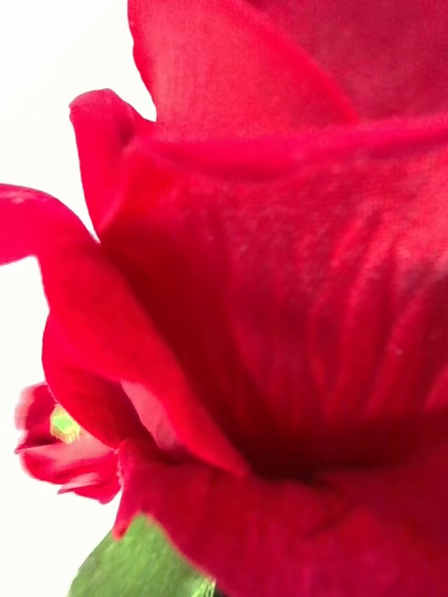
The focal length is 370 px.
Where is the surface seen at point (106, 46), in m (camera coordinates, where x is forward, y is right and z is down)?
(0.203, -0.063, -0.142)

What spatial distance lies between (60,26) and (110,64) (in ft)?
0.096

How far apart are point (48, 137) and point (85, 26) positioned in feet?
0.206

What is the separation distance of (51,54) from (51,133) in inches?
1.58

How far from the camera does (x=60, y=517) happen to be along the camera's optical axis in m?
0.257

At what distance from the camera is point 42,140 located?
20.5 cm

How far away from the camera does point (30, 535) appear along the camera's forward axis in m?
0.254

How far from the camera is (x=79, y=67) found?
0.202 m

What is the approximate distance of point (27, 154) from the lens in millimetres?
204

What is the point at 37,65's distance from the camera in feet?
0.642

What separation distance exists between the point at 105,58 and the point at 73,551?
0.330m

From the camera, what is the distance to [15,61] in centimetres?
19.2

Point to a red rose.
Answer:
[280, 307]

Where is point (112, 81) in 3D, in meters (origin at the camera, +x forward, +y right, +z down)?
(0.208, -0.061, -0.125)

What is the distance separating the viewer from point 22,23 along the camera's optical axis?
0.621 feet
